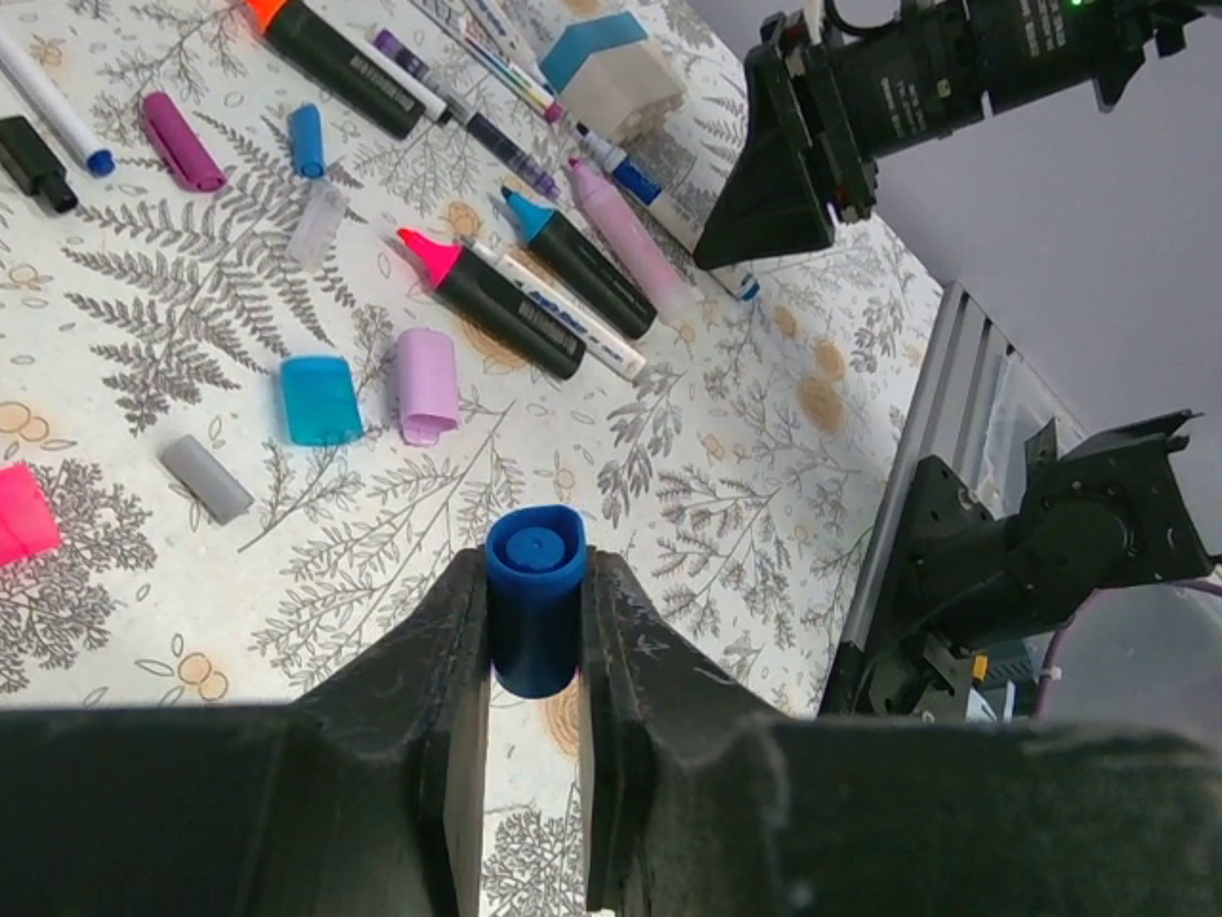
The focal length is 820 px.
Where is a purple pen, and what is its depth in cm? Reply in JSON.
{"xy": [174, 142], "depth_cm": 30.9}
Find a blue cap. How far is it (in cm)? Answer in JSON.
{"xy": [533, 539], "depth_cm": 12.7}
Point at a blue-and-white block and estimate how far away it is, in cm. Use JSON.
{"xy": [611, 77], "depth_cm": 44.8}
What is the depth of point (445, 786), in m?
0.07
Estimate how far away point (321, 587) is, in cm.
28.4
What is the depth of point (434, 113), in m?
0.40
